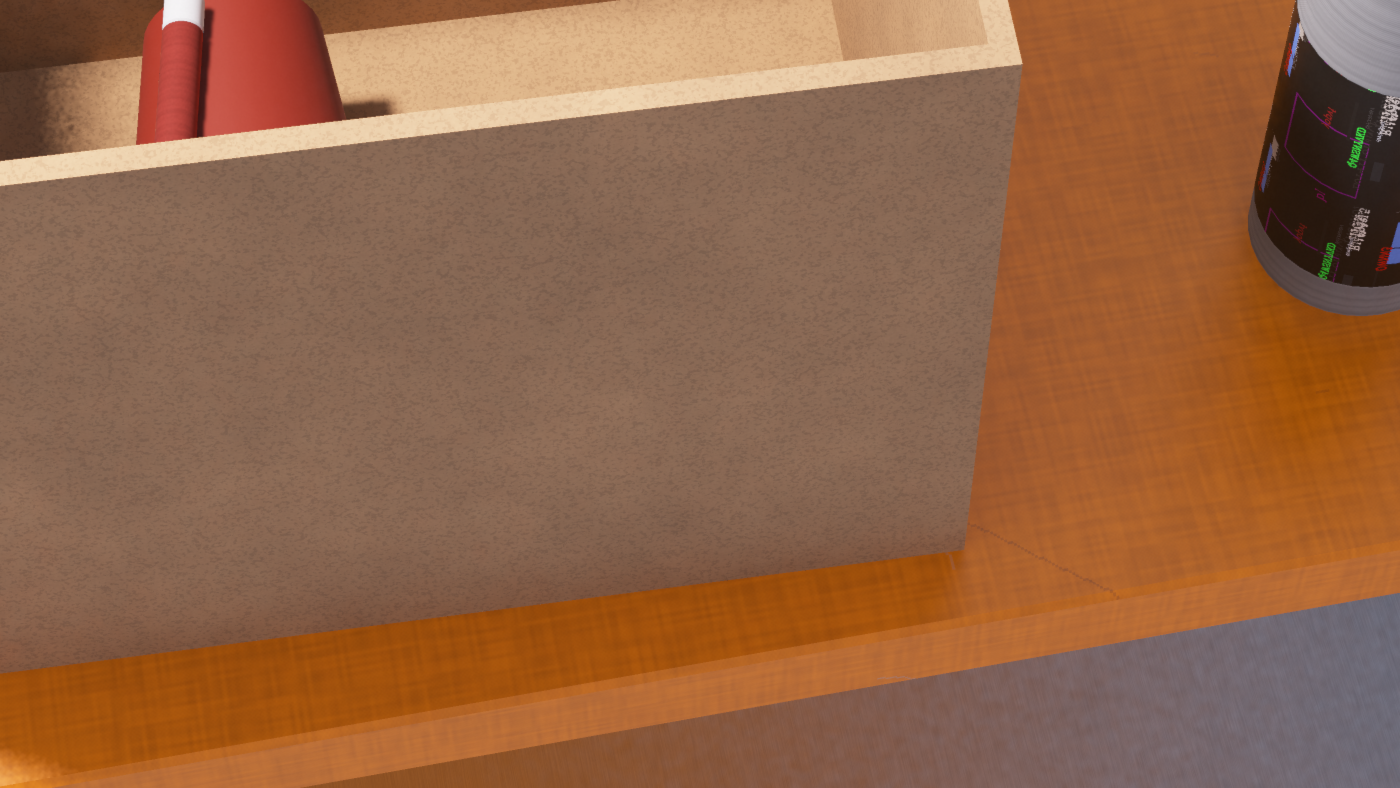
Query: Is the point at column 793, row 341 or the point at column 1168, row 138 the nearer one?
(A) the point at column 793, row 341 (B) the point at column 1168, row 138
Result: (A) the point at column 793, row 341
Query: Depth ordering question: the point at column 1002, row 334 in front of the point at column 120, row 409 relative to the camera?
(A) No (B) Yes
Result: (A) No
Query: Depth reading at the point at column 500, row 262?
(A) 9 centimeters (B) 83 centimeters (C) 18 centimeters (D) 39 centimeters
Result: (B) 83 centimeters
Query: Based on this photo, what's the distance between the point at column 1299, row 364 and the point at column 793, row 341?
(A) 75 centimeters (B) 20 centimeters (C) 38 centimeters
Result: (B) 20 centimeters
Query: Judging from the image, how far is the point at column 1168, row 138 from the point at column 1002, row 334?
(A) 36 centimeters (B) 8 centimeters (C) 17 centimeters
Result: (B) 8 centimeters
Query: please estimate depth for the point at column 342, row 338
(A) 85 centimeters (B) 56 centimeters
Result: (A) 85 centimeters
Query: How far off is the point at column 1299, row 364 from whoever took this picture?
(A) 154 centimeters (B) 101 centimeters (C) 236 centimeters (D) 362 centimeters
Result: (B) 101 centimeters
